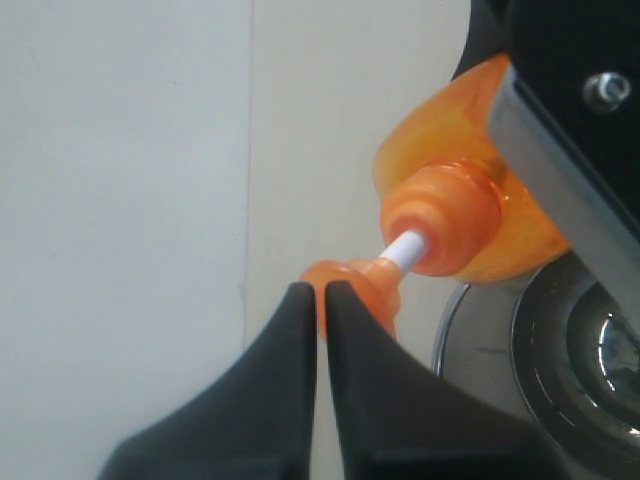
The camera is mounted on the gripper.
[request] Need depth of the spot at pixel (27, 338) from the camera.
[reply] 0.382m
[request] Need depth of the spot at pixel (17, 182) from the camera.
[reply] 0.376m
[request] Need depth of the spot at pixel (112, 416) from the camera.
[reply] 0.397m
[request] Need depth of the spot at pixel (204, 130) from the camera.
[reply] 0.430m
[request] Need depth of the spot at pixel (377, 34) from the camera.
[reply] 0.373m
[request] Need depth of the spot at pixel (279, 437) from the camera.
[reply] 0.061m
